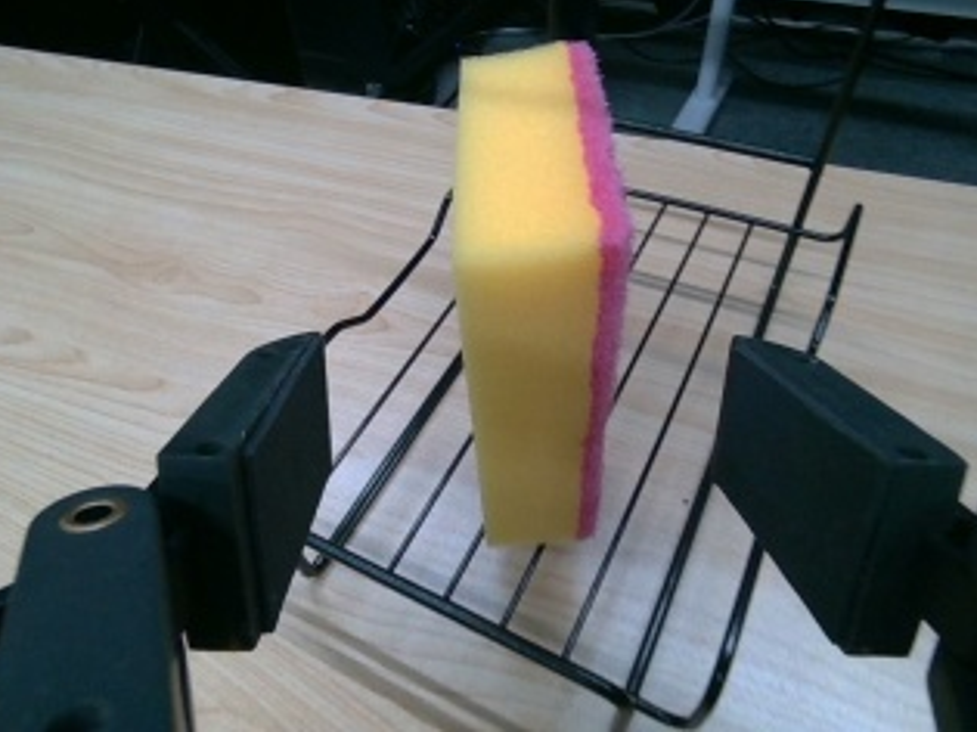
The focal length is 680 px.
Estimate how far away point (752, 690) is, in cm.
19.2
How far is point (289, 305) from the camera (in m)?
0.313
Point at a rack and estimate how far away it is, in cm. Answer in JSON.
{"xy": [640, 590], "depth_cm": 21.2}
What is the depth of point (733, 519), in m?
0.225
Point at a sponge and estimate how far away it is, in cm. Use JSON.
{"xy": [544, 224], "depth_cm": 10.9}
